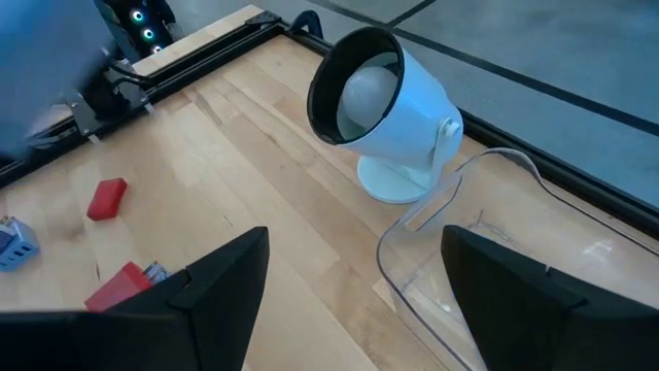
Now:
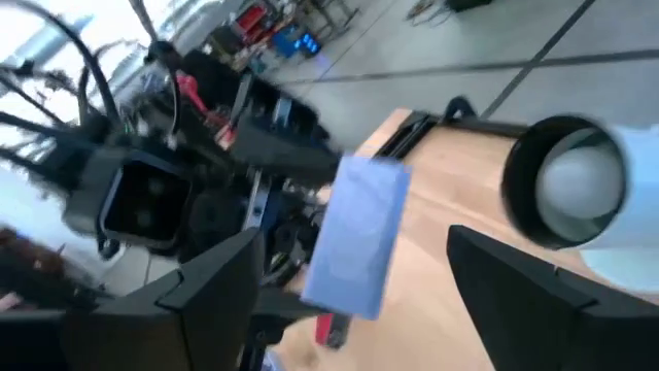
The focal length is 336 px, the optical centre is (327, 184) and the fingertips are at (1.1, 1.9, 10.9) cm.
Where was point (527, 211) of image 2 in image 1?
[325, 113]
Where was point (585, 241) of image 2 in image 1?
[353, 139]
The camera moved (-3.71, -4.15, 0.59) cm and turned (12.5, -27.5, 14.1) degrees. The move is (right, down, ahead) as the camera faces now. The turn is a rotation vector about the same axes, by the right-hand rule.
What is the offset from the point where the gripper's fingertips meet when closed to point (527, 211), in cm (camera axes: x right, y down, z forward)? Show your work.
Same point in image 1: (325, 113)
Lens distortion: small
Without the rotation = (325, 113) rotated by (-12.5, 27.5, -14.1) degrees = (486, 166)
Shift in y = 166 - 211 = -45 px
Pixels from centre = 166 - 184 = -18 px
Depth = (focal length × move down - pixels from centre × move ahead) / shift = (336 × (-4.15) - (-18) × 0.59) / (-45) = (-1394.4 - (-10.62)) / (-45) = -1383.78 / (-45) = 30.8 cm
Right of the camera ≈ 18.6 cm
Down from the camera ≈ 2.5 cm
From the fingertips = (right, down, depth) - fingertips = (18.6, 2.5, 30.8) - (1.1, 1.9, 10.9) = (17.5, 0.6, 19.9) cm
Between the fingers? no
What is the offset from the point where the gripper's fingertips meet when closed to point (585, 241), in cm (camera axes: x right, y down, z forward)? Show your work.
Same point in image 1: (353, 139)
Lens distortion: small
Without the rotation = (353, 139) rotated by (-12.5, 27.5, -14.1) degrees = (529, 184)
Shift in y = 184 - 241 = -57 px
Pixels from centre = 184 - 184 = 0 px
Depth = (focal length × move down - pixels from centre × move ahead) / shift = (336 × (-4.15) - 0 × 0.59) / (-57) = (-1394.4 - 0) / (-57) = -1394.4 / (-57) = 24.5 cm
Right of the camera ≈ 19.1 cm
Down from the camera ≈ 4.2 cm
From the fingertips = (right, down, depth) - fingertips = (19.1, 4.2, 24.5) - (1.1, 1.9, 10.9) = (18.0, 2.3, 13.6) cm
Between the fingers? no
